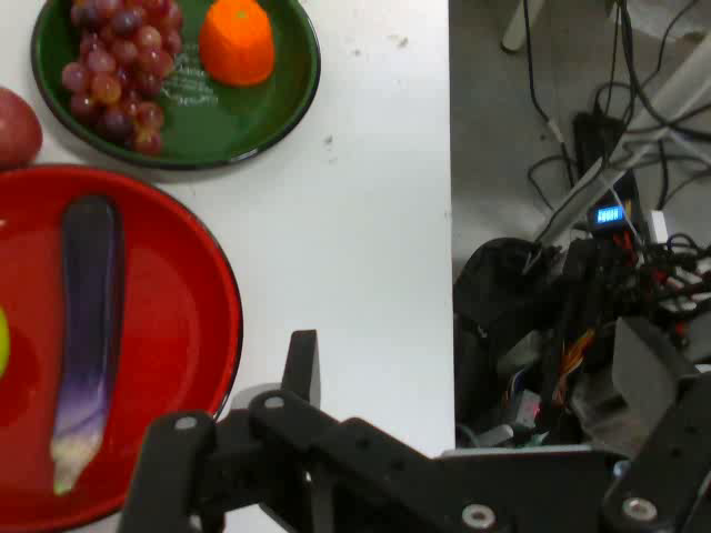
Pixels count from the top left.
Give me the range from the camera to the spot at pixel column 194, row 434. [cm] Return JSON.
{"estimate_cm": 12.3}
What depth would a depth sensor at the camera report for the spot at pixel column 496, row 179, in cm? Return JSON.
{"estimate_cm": 128.3}
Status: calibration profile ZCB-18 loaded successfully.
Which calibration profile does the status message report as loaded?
ZCB-18
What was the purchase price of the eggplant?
The photo cannot show its price.
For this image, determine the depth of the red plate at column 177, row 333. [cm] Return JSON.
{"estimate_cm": 48.2}
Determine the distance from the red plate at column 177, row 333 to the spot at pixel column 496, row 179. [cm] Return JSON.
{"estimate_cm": 91.9}
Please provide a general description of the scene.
A white table holds two round dishes, one red and one green, with produce such as an eggplant and a bunch of grapes on them. Black gripper parts extend across the bottom of the view. To the right of the table, dark equipment and tangled cables are visible near a grey floor.
